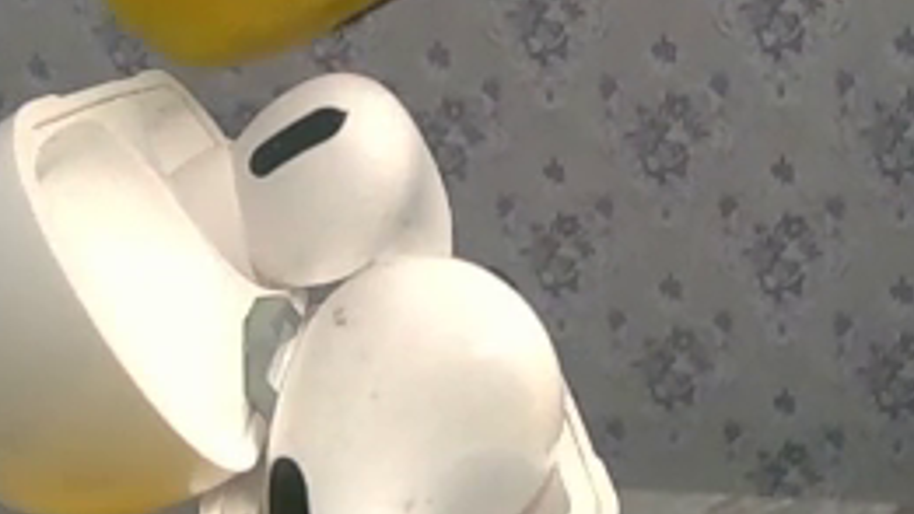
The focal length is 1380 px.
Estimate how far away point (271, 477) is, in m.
0.067
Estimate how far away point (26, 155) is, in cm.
6.6
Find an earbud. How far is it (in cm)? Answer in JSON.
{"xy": [418, 410], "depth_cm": 6.7}
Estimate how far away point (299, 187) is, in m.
0.083
